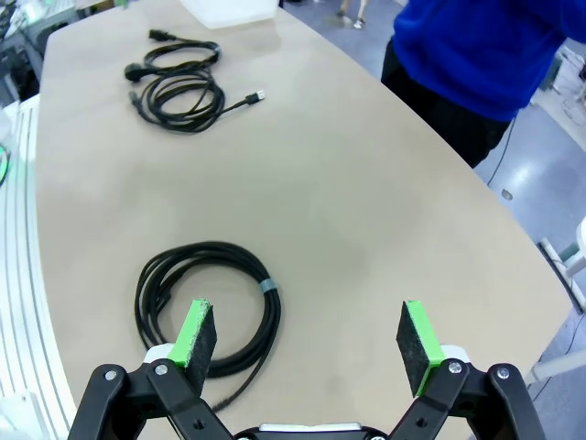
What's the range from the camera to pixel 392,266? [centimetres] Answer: 35.9 cm
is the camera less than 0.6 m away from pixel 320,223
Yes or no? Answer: Yes
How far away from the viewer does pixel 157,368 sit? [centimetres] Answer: 8.9 cm
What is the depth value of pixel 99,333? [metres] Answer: 0.288 m
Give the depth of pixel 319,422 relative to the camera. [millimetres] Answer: 267 mm
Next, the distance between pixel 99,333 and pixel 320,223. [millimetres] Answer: 273 mm
